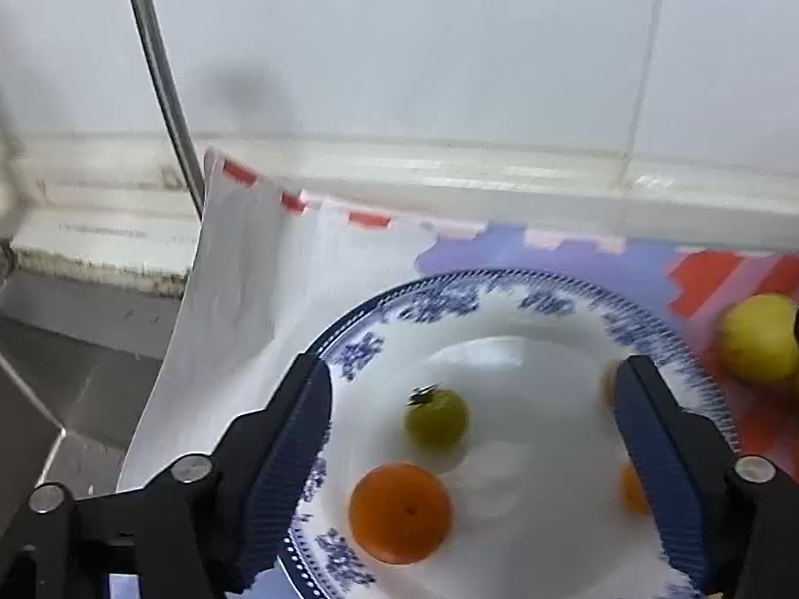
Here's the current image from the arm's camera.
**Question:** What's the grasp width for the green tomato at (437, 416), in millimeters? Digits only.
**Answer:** 28

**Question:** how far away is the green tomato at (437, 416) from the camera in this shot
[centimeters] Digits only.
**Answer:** 22.4

